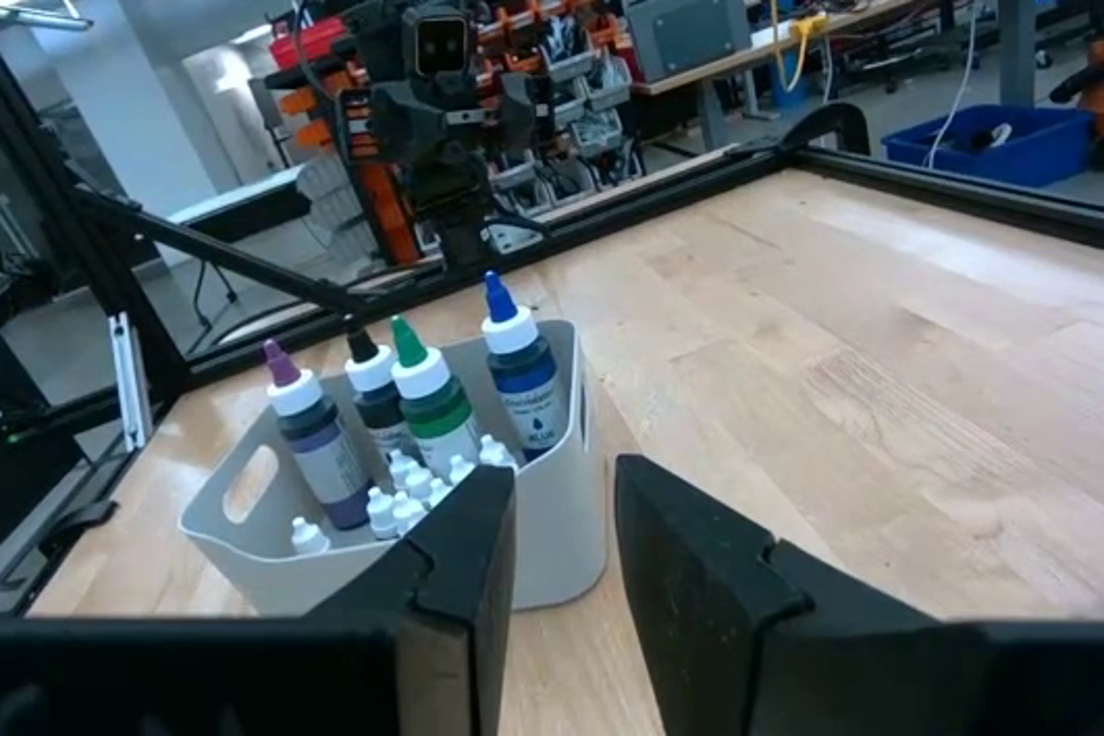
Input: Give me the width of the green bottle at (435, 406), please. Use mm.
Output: 29 millimeters
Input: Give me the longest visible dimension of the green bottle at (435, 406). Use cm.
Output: 8 centimeters
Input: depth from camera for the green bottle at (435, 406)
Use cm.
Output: 33 centimeters
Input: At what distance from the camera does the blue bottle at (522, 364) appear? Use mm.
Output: 336 millimeters
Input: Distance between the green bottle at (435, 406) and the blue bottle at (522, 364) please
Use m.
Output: 0.05 meters
